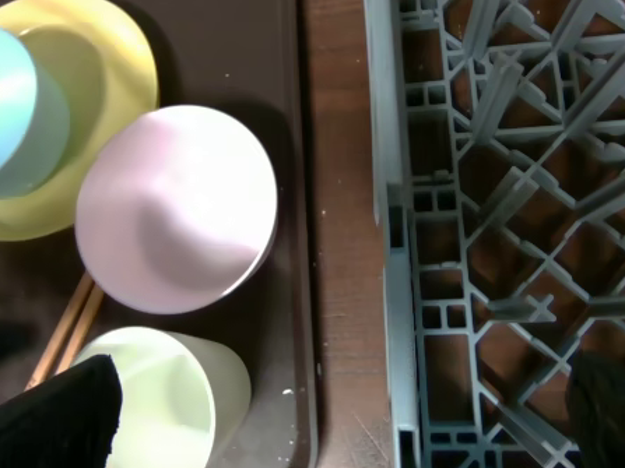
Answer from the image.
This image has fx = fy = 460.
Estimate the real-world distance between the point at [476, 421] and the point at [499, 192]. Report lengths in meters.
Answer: 0.122
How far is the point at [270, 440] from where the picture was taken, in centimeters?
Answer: 26.8
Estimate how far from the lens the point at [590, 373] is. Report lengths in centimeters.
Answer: 8.0
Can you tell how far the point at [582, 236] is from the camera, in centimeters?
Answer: 25.0
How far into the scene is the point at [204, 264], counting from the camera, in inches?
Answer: 11.5
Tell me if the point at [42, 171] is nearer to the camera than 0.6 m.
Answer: Yes
